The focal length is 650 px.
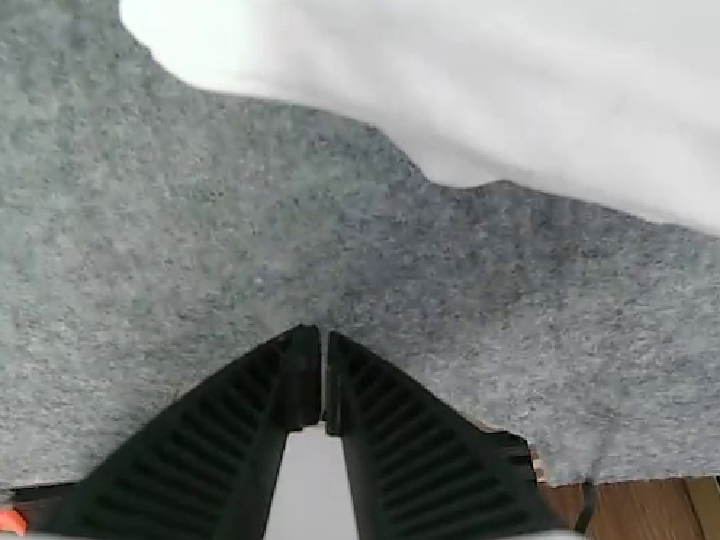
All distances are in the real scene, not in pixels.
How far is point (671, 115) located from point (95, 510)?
9.0 centimetres

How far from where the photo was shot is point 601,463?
0.260 m

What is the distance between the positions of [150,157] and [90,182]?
0.84 inches

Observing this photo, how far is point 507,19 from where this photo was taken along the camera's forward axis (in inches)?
3.16

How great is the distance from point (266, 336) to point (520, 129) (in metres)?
0.153

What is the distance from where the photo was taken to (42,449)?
11.14 inches

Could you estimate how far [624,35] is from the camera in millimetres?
81

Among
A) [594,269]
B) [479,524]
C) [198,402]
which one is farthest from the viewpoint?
[594,269]

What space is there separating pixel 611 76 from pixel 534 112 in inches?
0.41

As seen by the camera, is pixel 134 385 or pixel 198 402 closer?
pixel 198 402

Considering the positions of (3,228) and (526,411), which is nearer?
(3,228)

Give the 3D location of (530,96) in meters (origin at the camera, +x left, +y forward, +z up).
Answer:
(-0.023, 0.086, 0.023)

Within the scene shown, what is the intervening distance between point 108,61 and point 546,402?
18.0 centimetres

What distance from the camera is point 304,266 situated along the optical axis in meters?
0.203

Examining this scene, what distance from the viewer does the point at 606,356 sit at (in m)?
0.220

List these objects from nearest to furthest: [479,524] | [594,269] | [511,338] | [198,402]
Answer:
[479,524] → [198,402] → [594,269] → [511,338]

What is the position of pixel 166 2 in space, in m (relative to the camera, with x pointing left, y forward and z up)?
(0.025, 0.084, 0.035)

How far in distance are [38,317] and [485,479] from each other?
0.185 m

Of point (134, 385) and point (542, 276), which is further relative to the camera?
point (134, 385)

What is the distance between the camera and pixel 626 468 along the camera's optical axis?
0.261m

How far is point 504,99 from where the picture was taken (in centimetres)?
8.6

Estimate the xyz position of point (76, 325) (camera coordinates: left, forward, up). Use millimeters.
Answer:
(98, 229, -19)

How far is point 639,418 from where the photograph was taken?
24.0cm
